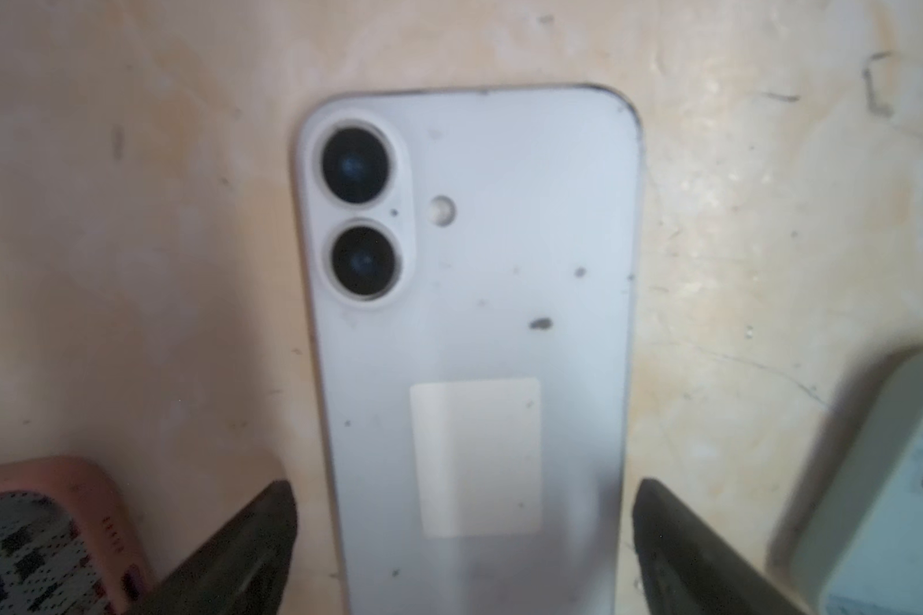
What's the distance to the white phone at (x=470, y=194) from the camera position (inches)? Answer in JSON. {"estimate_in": 3.4}
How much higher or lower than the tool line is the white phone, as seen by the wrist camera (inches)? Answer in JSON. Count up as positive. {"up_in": 2.6}
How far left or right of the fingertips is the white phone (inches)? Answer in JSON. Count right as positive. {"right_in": 0.1}
